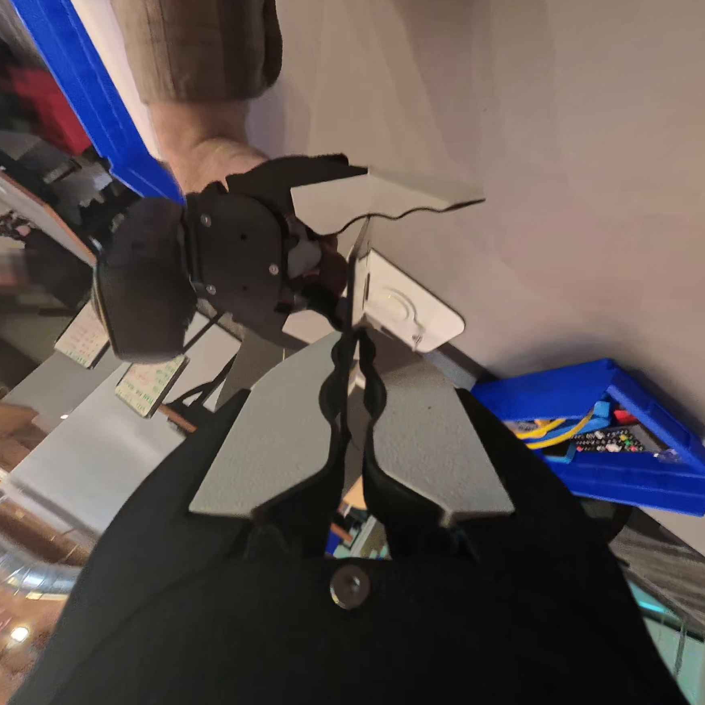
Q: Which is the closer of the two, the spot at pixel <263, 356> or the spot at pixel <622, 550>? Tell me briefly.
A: Closer: the spot at pixel <263, 356>
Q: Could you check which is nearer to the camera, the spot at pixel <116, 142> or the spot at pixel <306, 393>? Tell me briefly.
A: The spot at pixel <306, 393> is in front.
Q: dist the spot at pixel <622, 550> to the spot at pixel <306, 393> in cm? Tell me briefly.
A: I get 430.5 cm.
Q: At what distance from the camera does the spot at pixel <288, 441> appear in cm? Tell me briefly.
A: Its depth is about 7.7 cm.
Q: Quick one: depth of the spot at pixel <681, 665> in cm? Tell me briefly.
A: 331.5 cm.
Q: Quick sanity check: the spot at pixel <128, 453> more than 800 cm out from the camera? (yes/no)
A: no
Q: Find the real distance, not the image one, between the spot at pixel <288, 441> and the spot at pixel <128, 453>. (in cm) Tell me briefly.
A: 503.2 cm
